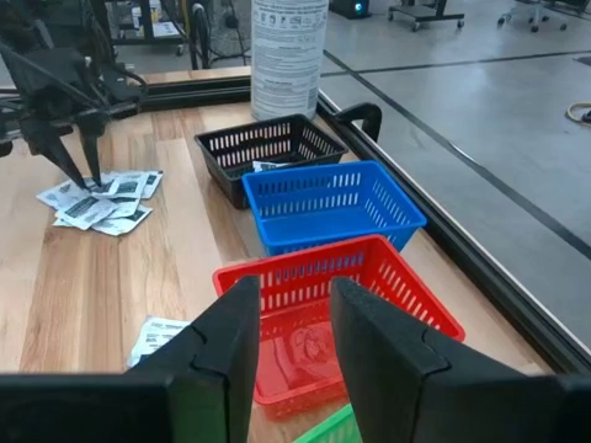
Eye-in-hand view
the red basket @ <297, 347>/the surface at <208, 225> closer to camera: the red basket @ <297, 347>
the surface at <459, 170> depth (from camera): 2.148 meters
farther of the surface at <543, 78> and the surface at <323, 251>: the surface at <543, 78>
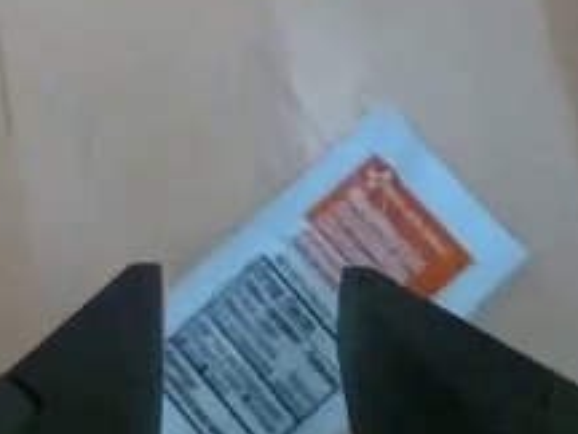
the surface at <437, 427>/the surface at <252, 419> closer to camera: the surface at <437, 427>
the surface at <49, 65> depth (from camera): 0.128 meters
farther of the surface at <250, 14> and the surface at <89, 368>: the surface at <250, 14>
